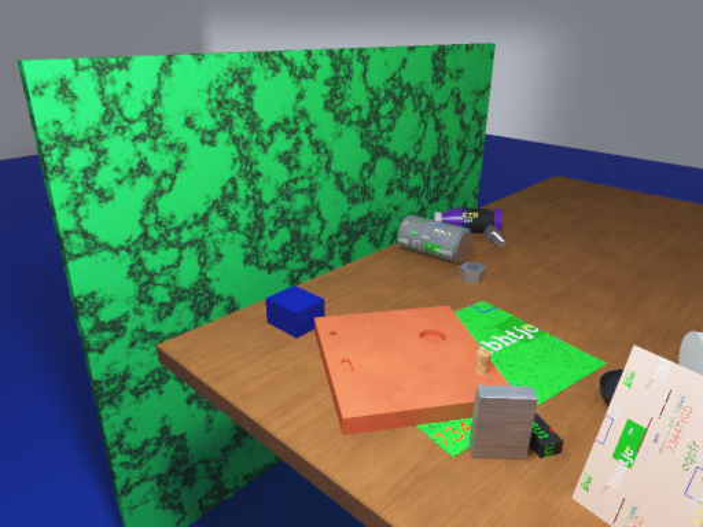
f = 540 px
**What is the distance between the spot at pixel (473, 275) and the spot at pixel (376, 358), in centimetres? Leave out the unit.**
30.8

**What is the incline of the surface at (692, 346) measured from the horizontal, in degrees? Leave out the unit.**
90

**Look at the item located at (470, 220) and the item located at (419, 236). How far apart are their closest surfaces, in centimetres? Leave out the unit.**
6.9

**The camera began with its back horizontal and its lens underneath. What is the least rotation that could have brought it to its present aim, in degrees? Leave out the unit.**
66

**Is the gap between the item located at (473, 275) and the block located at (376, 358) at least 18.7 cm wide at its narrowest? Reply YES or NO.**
NO

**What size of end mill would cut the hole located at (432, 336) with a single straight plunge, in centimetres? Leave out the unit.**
3.4

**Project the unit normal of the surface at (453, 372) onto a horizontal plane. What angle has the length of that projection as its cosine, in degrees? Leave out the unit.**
90

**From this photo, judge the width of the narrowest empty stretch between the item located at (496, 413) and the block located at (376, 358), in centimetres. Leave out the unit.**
3.8

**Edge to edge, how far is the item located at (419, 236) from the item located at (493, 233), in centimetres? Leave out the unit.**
6.8

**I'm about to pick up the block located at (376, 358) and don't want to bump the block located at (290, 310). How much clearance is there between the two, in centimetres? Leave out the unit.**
0.6

